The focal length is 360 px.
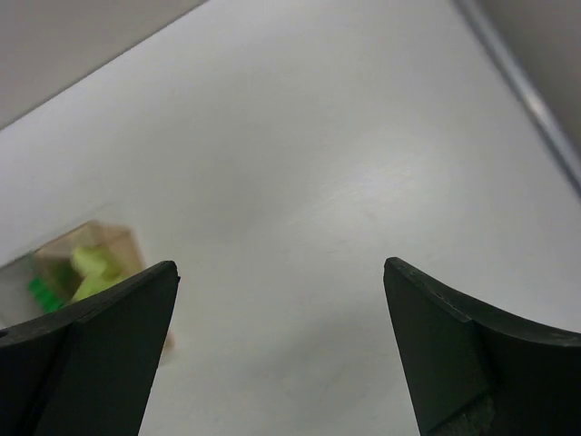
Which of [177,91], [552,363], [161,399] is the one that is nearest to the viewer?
[552,363]

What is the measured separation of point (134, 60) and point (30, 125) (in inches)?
6.65

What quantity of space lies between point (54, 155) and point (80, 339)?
0.474 m

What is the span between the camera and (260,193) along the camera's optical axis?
1.343ft

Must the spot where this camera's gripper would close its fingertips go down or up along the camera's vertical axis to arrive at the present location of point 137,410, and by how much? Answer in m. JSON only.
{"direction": "down", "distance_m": 0.040}

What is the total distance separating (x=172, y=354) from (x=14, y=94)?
379 millimetres

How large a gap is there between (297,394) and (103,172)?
353 millimetres

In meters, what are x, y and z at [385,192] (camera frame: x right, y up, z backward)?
(0.100, 0.031, -0.385)

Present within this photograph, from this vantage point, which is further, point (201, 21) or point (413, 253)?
point (201, 21)

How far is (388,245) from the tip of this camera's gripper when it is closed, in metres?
0.254

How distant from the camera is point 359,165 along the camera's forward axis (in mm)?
393

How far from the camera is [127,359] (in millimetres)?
105

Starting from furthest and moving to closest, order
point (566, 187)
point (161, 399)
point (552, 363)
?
1. point (161, 399)
2. point (566, 187)
3. point (552, 363)

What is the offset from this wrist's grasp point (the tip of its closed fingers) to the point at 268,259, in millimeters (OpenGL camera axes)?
(-22, -24, -251)

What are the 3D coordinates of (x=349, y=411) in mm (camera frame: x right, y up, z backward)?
(60, -199, -370)

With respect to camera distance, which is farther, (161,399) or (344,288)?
(161,399)

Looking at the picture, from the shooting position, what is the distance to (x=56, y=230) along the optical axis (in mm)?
452

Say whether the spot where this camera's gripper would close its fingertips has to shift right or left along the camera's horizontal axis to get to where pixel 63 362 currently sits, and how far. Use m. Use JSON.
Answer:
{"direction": "left", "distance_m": 0.044}

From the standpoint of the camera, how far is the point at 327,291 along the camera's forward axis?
1.266ft

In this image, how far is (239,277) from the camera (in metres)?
0.405

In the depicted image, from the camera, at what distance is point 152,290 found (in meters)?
0.123

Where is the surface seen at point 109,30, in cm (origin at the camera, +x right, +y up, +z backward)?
(-21.9, 22.8, -42.5)

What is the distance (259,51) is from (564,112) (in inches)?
13.36

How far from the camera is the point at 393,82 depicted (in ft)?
1.295

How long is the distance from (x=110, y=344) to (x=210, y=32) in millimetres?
438

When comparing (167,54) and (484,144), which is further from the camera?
(167,54)

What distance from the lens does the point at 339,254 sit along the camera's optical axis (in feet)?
1.271
